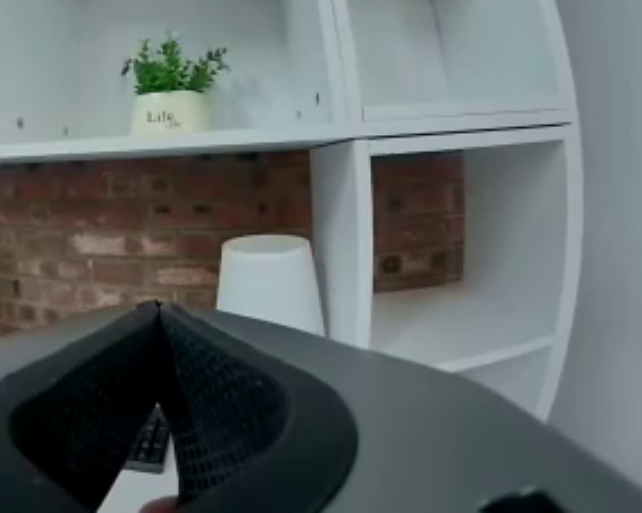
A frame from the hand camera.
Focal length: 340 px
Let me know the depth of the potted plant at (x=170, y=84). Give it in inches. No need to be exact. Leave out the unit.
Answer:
16
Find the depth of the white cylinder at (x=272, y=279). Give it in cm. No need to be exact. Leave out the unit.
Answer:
41
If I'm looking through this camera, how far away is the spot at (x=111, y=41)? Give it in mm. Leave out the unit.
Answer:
428
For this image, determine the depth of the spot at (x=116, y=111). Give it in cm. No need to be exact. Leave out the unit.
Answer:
47
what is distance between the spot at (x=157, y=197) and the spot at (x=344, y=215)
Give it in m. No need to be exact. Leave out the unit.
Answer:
0.38
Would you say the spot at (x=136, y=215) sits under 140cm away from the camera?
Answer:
Yes
